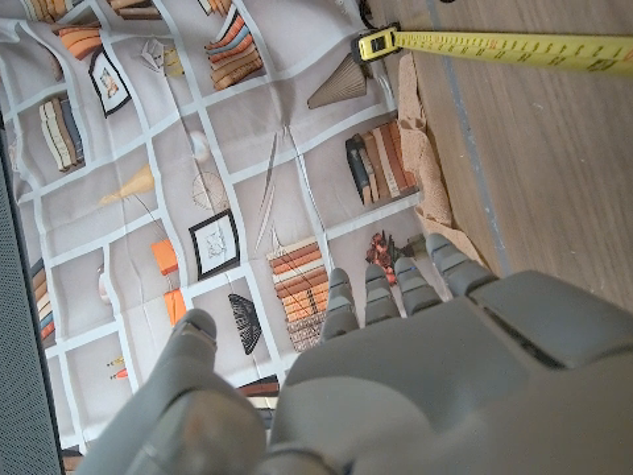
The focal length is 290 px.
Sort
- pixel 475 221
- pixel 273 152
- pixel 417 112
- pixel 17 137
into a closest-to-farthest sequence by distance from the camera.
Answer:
pixel 475 221, pixel 417 112, pixel 273 152, pixel 17 137

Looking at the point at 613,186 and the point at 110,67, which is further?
the point at 110,67

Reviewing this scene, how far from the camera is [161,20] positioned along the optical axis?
2.231 feet

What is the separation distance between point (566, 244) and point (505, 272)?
96mm

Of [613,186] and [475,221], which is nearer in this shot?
[613,186]

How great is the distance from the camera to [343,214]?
1.843 ft

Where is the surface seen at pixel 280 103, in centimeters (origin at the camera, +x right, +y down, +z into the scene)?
(-7.1, -24.7, 60.2)

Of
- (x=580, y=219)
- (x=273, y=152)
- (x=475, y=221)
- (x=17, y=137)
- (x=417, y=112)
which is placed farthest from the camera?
(x=17, y=137)

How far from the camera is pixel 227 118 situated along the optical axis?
60.5 centimetres

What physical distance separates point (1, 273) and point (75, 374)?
954mm

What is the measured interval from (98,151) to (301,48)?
0.495 m

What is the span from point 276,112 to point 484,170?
1.474ft

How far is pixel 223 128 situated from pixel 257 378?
457 millimetres

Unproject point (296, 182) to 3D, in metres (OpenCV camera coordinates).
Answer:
(-0.038, -0.099, 0.586)

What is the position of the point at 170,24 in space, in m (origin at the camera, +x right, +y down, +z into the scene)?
(-0.315, -0.426, 0.670)

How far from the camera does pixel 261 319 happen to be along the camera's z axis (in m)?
0.578

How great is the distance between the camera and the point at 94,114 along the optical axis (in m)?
0.701

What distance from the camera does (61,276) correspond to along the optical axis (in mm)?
675

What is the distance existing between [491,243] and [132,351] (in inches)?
27.02

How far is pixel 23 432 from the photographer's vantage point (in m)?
1.135

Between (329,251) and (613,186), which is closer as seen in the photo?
(613,186)

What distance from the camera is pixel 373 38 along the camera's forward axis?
0.408 metres

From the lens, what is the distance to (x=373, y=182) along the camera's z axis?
1.821 ft
